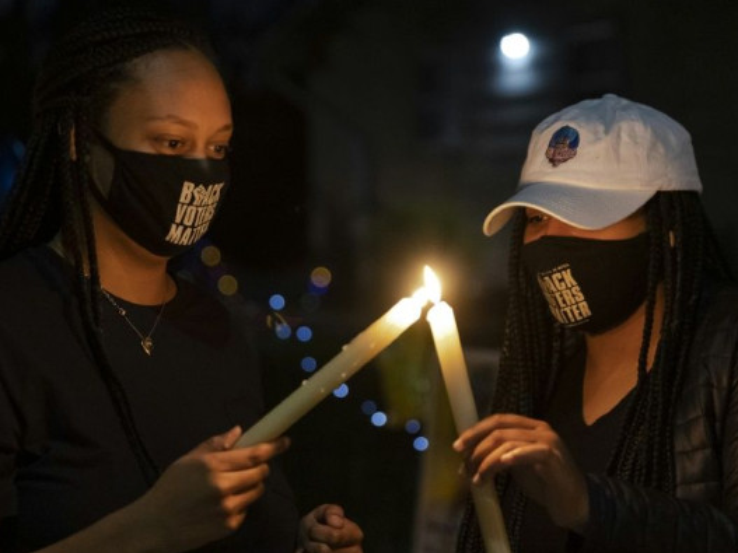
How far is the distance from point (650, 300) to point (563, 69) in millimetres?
4822

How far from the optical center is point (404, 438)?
6.02m

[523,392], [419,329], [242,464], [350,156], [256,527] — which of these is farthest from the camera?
[350,156]

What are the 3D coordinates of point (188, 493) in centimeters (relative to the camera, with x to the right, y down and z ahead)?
(-28, 34, 201)

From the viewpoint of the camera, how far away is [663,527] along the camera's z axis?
234 centimetres

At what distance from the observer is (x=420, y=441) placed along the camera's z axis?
5918 millimetres

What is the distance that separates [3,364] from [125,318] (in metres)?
0.34

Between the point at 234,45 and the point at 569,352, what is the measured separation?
23.2ft

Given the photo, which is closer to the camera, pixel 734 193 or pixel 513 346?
pixel 513 346

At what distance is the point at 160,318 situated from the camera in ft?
8.61

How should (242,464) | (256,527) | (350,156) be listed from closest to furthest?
(242,464) → (256,527) → (350,156)

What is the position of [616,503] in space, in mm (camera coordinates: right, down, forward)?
(450, 412, 2317)

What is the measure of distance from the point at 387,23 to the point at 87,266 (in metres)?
7.81

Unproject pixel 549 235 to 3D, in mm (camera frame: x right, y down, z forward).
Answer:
(410, -92, 2898)

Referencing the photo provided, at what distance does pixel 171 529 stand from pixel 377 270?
6762mm

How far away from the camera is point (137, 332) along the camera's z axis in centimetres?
255

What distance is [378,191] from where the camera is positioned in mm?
9755

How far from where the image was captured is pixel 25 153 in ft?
8.65

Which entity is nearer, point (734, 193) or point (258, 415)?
point (258, 415)

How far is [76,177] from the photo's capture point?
2.55 m

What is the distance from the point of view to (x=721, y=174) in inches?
244

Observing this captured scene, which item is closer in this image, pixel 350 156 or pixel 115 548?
pixel 115 548

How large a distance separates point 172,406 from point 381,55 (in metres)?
7.88
